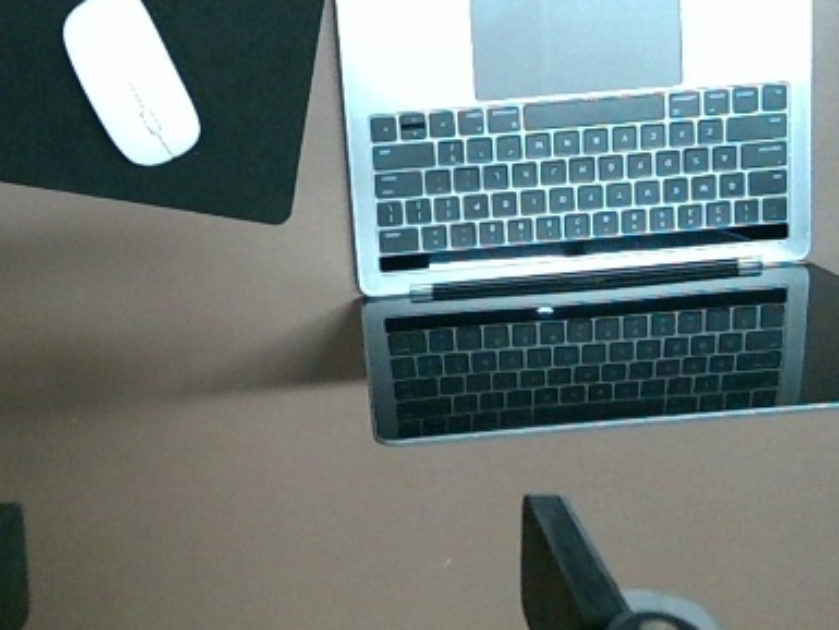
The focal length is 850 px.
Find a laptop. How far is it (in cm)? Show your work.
Pixel: (578, 125)
Opposite edges: (351, 204), (809, 168)
Size in the image = √((809 - 351)² + (204 - 168)²) = 459 px
Real size ≈ 30.2 cm
Distance = focal length × real size / size in the image = 850 × 30.2 / 459 = 55.9 cm
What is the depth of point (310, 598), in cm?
59.5
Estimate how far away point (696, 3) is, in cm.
53.5
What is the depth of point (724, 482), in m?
0.585
